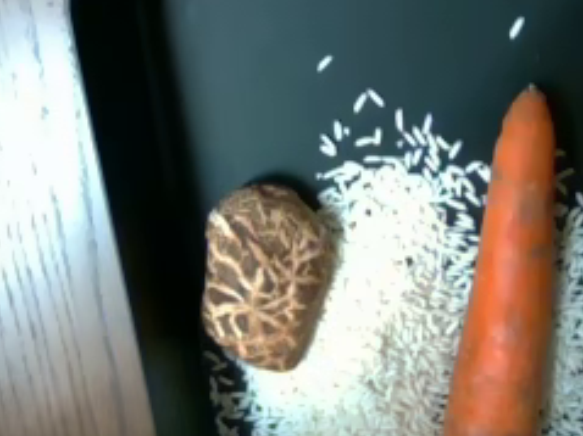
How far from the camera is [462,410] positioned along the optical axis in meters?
0.259

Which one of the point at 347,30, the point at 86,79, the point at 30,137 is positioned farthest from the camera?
the point at 30,137

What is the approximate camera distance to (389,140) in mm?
260

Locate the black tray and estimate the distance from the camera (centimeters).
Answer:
(118, 118), 24.8 centimeters

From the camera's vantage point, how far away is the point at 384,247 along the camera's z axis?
10.50 inches

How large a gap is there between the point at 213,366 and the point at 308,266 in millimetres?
63

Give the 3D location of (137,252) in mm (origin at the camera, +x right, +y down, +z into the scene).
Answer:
(-50, 11, 256)

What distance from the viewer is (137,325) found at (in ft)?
0.836

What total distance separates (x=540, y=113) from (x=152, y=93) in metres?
0.125

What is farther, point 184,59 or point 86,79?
point 184,59

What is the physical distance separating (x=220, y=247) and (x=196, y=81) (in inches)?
2.21

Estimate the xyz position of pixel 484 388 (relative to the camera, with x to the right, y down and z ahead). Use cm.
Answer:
(6.1, 5.4, 25.4)

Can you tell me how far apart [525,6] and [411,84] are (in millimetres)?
42

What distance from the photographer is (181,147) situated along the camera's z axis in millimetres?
270

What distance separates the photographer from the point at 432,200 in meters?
0.262

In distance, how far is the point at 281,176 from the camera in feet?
0.878

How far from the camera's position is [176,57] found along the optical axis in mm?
262

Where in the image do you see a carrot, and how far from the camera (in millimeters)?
[503,325], 250 millimeters

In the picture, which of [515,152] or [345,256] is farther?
[345,256]
